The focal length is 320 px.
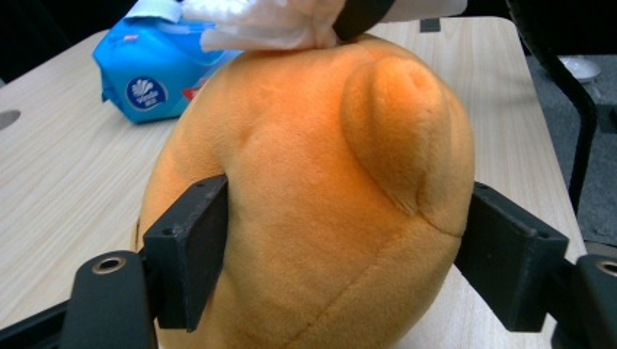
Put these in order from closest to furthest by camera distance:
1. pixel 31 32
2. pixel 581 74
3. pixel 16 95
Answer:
1. pixel 16 95
2. pixel 581 74
3. pixel 31 32

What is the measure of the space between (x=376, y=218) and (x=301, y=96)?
0.033 meters

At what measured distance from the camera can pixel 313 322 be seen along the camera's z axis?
7.4 centimetres

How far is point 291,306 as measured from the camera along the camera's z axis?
7.4 cm

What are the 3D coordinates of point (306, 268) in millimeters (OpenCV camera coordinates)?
(-1, 22, 74)

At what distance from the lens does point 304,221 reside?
0.074 meters

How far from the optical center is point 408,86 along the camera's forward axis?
0.065m

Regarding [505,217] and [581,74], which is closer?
[505,217]

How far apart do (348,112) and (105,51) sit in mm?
268

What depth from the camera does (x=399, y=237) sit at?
0.234ft

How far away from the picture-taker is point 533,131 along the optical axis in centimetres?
21.8

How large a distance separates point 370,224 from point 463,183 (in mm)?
24

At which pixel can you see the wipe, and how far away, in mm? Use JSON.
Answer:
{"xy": [264, 22], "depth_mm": 84}

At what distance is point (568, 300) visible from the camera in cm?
6.6

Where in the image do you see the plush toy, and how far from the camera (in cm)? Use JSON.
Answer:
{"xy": [313, 191], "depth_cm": 7.4}

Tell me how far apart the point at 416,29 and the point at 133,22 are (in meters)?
0.285

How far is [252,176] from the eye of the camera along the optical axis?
0.261ft

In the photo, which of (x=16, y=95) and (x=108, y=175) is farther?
(x=16, y=95)

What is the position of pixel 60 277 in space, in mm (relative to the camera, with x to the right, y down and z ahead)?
(-149, 61, 188)
